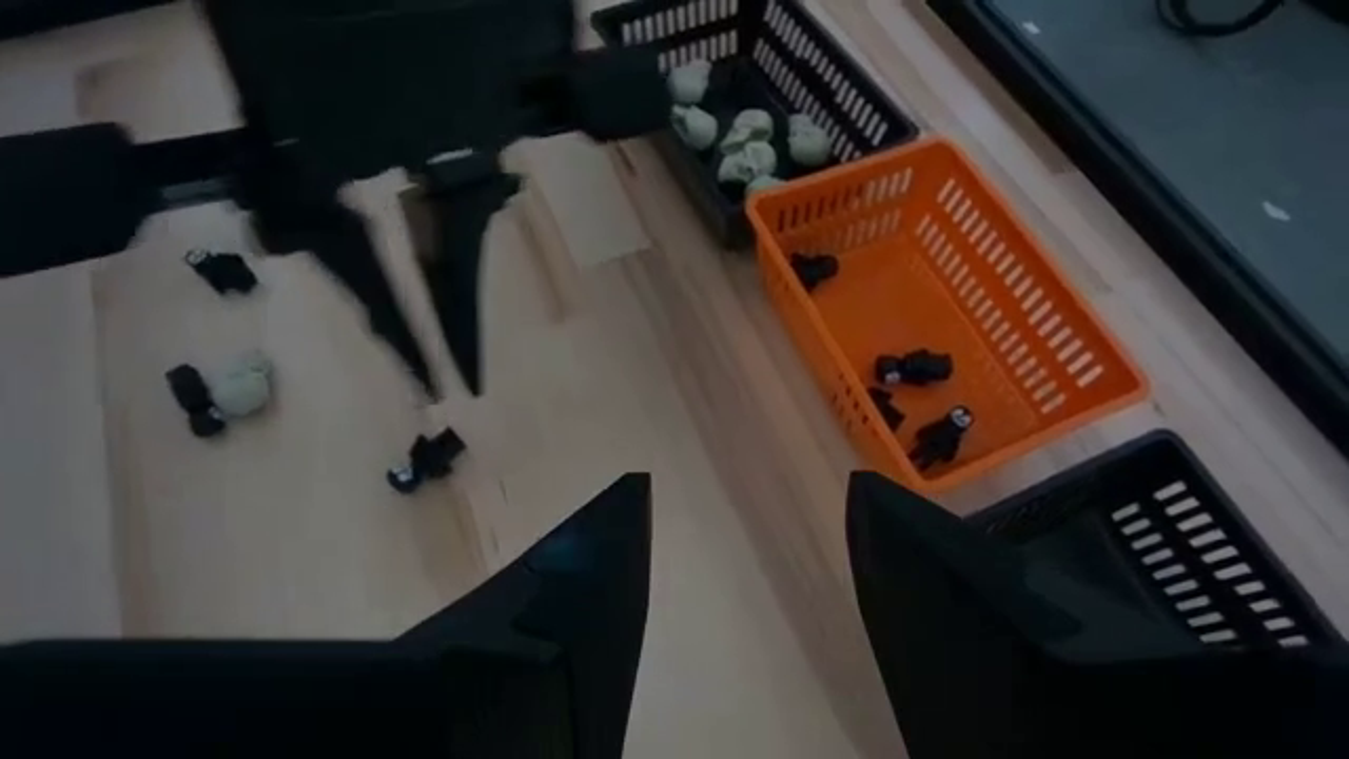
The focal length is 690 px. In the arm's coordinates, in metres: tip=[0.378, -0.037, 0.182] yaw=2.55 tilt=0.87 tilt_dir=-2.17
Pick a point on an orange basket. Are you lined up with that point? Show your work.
Orange basket: pixel (949, 285)
Where the gripper would land if it went straight down: (700, 660)
Offset right in the picture: about 0.130 m
Offset up in the picture: about 0.180 m
Picture right, in the arm's axes = (cos(yaw), sin(yaw)) = (cos(2.55), sin(2.55)) = (-0.830, 0.558)
Picture up, in the arm's axes = (-sin(yaw), cos(yaw)) = (-0.558, -0.830)
Move = offset right * picture right + offset up * picture up = 0.130 * (-0.830, 0.558) + 0.180 * (-0.558, -0.830) = (-0.208, -0.077) m
Target = tip + move = (0.378, -0.037) + (-0.208, -0.077) = (0.170, -0.114) m
Length of the move = sqrt((-0.208)^2 + (-0.077)^2) = 0.222 m
Lined up (within 0.02 m)? 0.222 >= 0.02, so no
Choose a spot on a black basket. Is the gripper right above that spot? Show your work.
Black basket: pixel (785, 72)
Where the gripper would land if it went straight down: (700, 660)
Offset right in the picture: about 0.052 m
Offset up in the picture: about 0.323 m
Picture right, in the arm's axes = (cos(yaw), sin(yaw)) = (cos(2.55), sin(2.55)) = (-0.830, 0.558)
Picture up, in the arm's axes = (-sin(yaw), cos(yaw)) = (-0.558, -0.830)
Move = offset right * picture right + offset up * picture up = 0.052 * (-0.830, 0.558) + 0.323 * (-0.558, -0.830) = (-0.223, -0.239) m
Target = tip + move = (0.378, -0.037) + (-0.223, -0.239) = (0.155, -0.276) m
Length of the move = sqrt((-0.223)^2 + (-0.239)^2) = 0.327 m
Lined up (within 0.02 m)? 0.327 >= 0.02, so no
